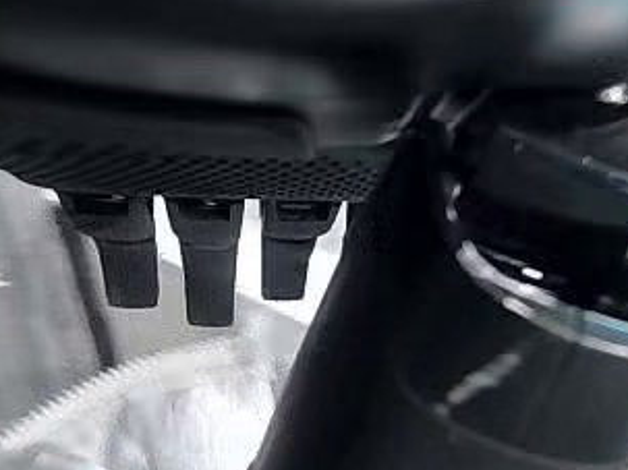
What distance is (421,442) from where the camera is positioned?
0.209 feet

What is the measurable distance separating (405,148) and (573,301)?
0.078 feet

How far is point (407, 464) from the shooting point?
0.065 meters

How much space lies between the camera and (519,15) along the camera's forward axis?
0.172 feet

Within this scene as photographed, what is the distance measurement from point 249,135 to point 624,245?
0.040m

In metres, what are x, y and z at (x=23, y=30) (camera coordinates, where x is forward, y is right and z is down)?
(0.050, -0.022, -0.015)

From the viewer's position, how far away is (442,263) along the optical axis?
61mm

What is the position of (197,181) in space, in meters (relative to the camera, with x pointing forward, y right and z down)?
(0.077, -0.014, -0.006)

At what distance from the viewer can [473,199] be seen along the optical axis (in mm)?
63

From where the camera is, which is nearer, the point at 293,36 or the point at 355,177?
the point at 293,36

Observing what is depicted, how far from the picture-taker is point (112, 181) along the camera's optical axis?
77 mm

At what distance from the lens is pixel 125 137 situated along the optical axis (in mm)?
63

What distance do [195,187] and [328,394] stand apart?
0.101ft

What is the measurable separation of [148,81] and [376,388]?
3.7 cm

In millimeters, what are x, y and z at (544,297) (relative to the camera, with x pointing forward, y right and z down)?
(60, 22, 6)

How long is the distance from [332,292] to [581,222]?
2.7 centimetres

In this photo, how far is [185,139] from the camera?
0.063 metres

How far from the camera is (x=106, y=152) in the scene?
0.068 m

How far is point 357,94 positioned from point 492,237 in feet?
0.064
